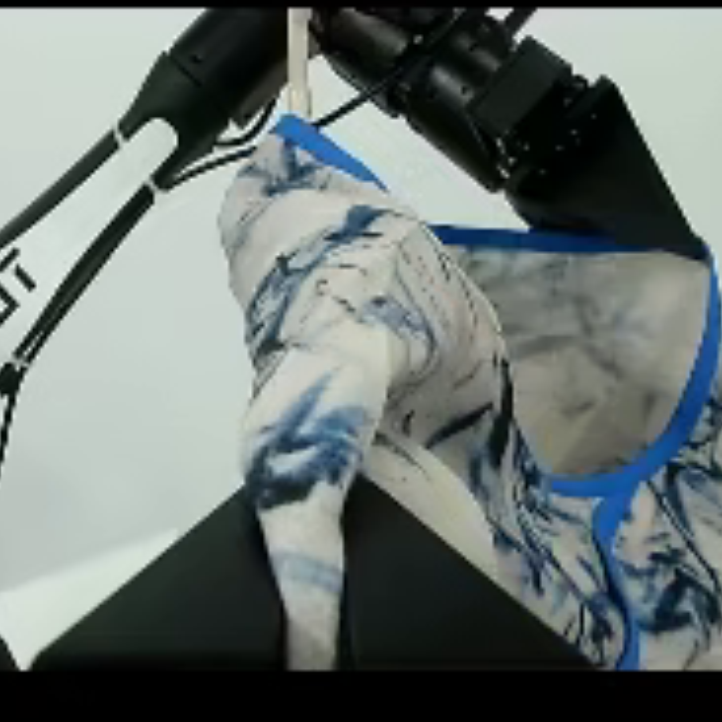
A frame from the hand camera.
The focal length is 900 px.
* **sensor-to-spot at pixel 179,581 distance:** 111 millimetres
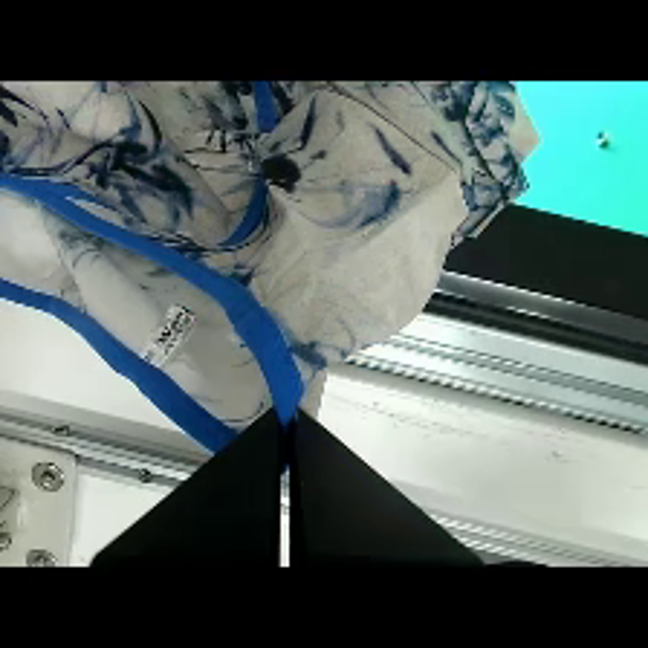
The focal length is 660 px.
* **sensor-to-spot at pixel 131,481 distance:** 409 millimetres
